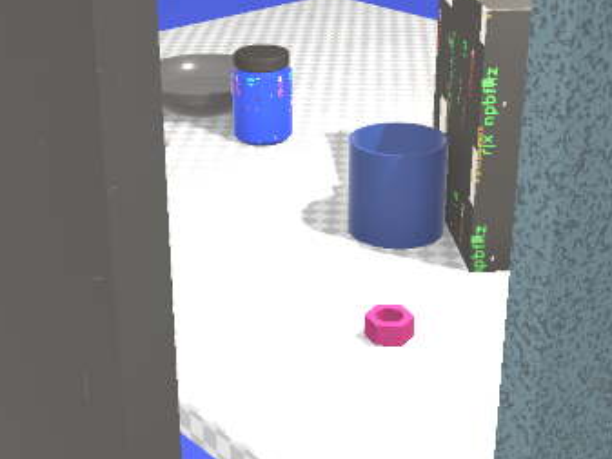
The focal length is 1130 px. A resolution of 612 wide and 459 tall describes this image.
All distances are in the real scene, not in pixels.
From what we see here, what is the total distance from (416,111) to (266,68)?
0.723ft

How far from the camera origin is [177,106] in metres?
1.246

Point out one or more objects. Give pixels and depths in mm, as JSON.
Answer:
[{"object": "box", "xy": [482, 102], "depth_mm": 875}, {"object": "jar", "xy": [262, 95], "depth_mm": 1175}, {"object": "mug", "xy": [396, 185], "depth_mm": 952}, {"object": "nut", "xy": [389, 325], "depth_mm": 822}]

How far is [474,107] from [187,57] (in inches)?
22.03

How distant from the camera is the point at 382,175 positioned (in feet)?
3.119

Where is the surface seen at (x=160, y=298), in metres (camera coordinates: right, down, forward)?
(-0.043, 0.020, 0.335)

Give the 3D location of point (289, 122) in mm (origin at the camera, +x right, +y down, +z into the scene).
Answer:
(-18, -114, 1208)

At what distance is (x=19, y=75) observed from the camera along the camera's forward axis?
33.0cm

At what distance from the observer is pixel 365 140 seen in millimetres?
1011

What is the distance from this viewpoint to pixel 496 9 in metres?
0.846

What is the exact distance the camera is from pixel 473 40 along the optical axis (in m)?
0.892

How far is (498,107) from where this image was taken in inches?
34.55

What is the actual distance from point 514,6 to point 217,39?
80.1 cm

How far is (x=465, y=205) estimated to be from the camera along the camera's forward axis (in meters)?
0.939
